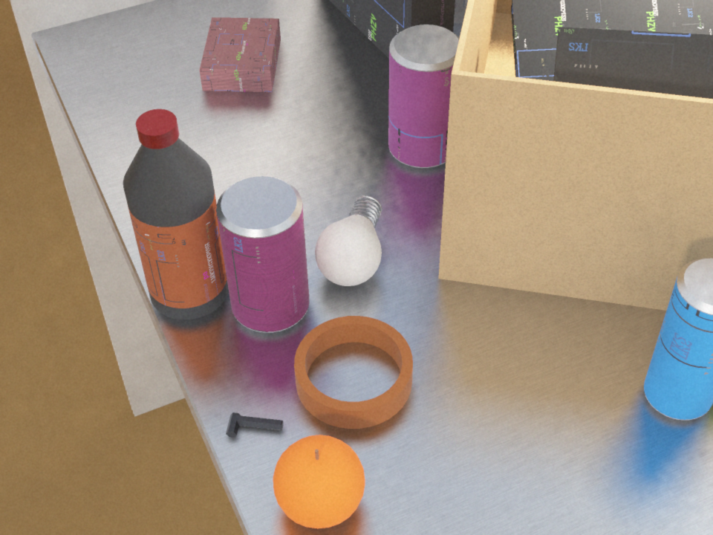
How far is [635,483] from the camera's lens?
31.19 inches

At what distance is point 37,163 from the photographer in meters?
2.12

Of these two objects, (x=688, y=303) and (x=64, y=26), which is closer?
(x=688, y=303)

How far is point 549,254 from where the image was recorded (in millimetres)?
880

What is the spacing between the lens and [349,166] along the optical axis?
1026mm

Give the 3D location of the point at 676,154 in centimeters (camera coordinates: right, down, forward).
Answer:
(23.2, -8.1, 77.9)

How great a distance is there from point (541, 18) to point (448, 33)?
82 millimetres

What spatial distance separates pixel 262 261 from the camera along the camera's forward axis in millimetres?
823

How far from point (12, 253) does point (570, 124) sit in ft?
4.67

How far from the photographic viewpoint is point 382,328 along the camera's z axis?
0.86 m

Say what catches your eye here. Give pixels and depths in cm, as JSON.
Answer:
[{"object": "box", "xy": [241, 55], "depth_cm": 109.9}, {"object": "bottle", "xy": [175, 221], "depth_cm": 81.6}]

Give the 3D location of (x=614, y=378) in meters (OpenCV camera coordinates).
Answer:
(0.205, 0.088, 0.856)

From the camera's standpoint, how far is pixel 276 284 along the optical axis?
84.5 centimetres

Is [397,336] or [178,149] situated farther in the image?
[397,336]

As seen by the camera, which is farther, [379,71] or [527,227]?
[379,71]

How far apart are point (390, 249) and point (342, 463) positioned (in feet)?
0.86

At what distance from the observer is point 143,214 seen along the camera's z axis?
815 mm

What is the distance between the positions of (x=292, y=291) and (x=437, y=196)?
20.4 centimetres
